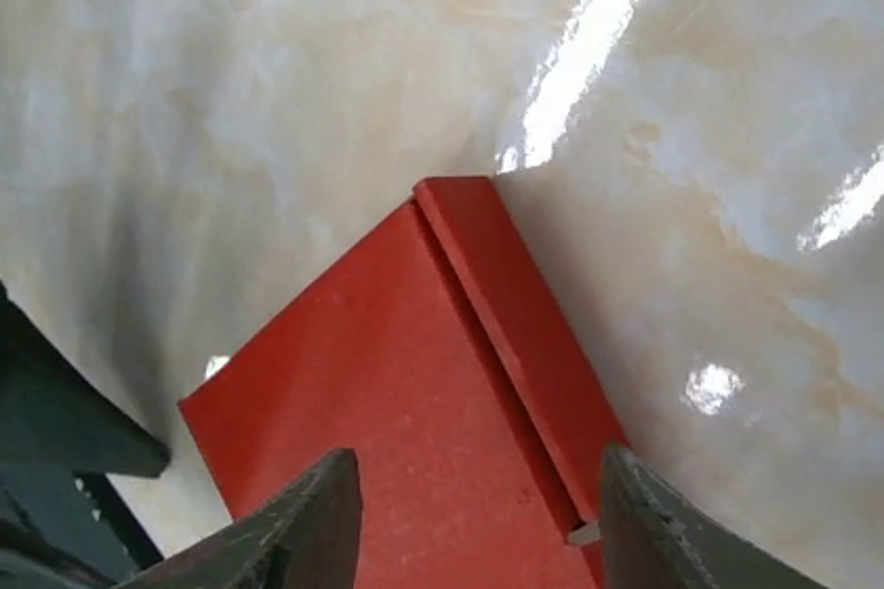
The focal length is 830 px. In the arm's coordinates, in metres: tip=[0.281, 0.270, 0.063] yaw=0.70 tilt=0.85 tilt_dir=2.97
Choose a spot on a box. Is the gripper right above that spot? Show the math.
Box: at (428, 356)
Where the gripper would land: (566, 421)
Gap right in the picture: about -0.032 m
Gap up in the picture: about 0.010 m
Picture right, in the arm's axes = (cos(yaw), sin(yaw)) = (cos(0.70), sin(0.70)) = (0.765, 0.644)
Picture up, in the arm's axes = (-sin(yaw), cos(yaw)) = (-0.644, 0.765)
Move = gap right * picture right + gap up * picture up = -0.032 * (0.765, 0.644) + 0.010 * (-0.644, 0.765) = (-0.031, -0.013) m
Target = tip + move = (0.281, 0.270) + (-0.031, -0.013) = (0.250, 0.257) m
Length of the move = sqrt((-0.031)^2 + (-0.013)^2) = 0.034 m
Lined up (within 0.02 m)? 0.034 >= 0.02, so no
